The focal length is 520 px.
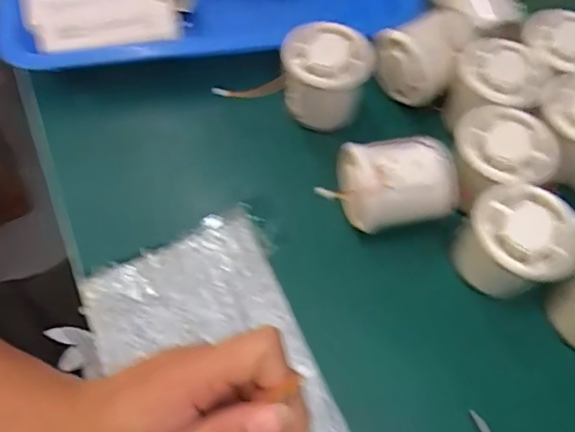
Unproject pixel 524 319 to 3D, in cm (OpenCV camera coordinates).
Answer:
(15.9, 6.9, 35.1)

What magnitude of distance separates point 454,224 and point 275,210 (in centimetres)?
12.3

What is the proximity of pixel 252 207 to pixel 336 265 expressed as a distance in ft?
0.239

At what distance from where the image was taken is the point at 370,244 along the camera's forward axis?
363 millimetres

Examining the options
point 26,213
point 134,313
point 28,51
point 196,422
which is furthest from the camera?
point 26,213

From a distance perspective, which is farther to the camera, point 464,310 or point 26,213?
point 26,213

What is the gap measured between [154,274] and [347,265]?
13.2 centimetres

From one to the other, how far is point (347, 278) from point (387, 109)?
143 millimetres

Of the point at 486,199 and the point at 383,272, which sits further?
the point at 383,272

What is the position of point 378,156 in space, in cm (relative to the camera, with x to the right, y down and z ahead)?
(5.8, -3.8, 33.4)

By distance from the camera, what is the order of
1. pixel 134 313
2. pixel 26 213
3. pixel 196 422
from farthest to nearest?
pixel 26 213
pixel 134 313
pixel 196 422

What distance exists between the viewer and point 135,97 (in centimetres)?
41.5

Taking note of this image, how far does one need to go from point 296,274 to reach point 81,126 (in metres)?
0.208

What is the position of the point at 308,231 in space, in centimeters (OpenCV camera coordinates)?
(1.4, 1.1, 36.3)

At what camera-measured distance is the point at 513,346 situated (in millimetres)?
352

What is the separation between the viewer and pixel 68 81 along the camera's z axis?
1.334ft

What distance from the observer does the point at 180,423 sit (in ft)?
0.750

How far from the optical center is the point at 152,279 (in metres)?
0.354

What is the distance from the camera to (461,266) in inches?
14.08

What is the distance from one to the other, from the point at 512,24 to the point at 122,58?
28.7 centimetres

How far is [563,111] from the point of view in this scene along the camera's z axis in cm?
34.6

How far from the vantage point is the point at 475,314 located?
36.0 cm

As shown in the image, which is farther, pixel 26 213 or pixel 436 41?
pixel 26 213
